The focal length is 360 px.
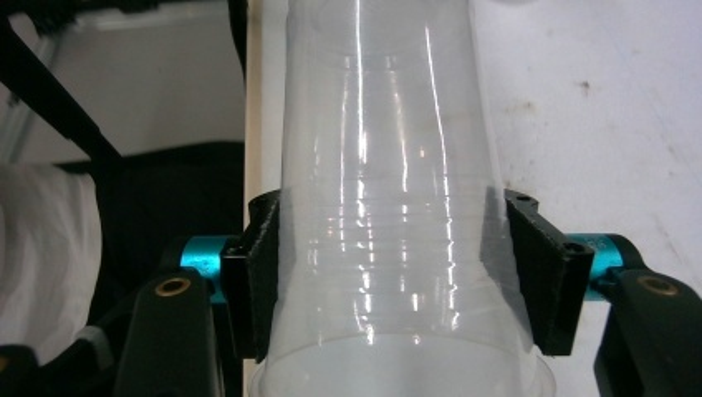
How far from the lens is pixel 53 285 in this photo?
1.104 feet

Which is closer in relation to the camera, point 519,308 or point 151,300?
point 151,300

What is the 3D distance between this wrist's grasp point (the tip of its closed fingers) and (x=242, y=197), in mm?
315

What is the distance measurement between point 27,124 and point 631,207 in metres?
1.500

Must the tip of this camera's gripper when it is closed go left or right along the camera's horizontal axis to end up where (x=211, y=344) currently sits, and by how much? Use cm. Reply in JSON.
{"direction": "left", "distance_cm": 2.9}

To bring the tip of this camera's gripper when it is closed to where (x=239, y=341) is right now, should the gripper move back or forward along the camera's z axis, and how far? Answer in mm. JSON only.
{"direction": "back", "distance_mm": 35}

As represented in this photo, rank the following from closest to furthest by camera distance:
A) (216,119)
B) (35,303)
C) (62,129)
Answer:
(35,303) < (62,129) < (216,119)

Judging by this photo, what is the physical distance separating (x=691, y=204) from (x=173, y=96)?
1.261m

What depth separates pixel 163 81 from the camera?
1.186 m

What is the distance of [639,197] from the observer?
239mm

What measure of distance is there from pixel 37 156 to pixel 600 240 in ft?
4.574

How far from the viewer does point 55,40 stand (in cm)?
131.5

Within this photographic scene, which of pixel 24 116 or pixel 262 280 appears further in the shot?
pixel 24 116

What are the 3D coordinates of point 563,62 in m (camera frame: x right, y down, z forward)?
(0.174, -0.111, 0.291)

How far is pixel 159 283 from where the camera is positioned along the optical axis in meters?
0.065

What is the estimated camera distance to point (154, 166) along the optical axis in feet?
1.460

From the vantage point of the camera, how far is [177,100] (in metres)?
1.149

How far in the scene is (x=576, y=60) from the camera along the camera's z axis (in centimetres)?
29.1

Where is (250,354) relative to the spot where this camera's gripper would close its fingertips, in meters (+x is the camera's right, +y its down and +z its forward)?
(-0.030, 0.027, -0.035)

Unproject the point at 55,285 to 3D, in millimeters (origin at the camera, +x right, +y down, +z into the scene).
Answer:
(-279, 83, 337)

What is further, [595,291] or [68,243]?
[68,243]

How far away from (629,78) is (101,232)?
0.515 meters

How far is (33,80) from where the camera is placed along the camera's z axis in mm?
444

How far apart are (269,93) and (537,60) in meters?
0.223

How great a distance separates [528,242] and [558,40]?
11.50 inches

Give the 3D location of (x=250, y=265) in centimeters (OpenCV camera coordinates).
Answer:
(-2.0, 1.4, 7.4)

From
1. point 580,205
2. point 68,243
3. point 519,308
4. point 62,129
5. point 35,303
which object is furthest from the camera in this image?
point 62,129
